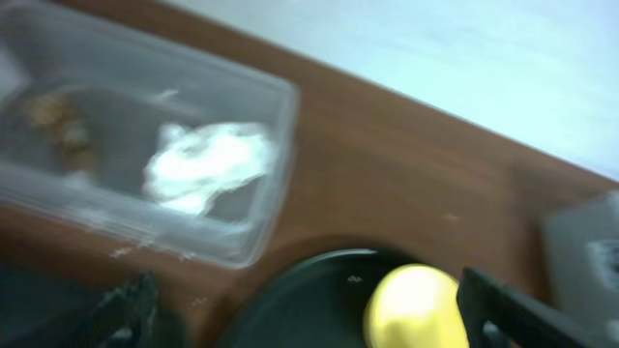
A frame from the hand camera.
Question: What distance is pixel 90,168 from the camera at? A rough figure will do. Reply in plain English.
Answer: Pixel 90,168 appears at a camera distance of 35 centimeters.

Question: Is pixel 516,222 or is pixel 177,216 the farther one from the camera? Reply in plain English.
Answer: Out of pixel 516,222 and pixel 177,216, the one further from the camera is pixel 516,222.

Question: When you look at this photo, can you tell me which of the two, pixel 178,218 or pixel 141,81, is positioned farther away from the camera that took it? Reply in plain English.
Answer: Of pixel 178,218 and pixel 141,81, the one sitting further away is pixel 141,81.

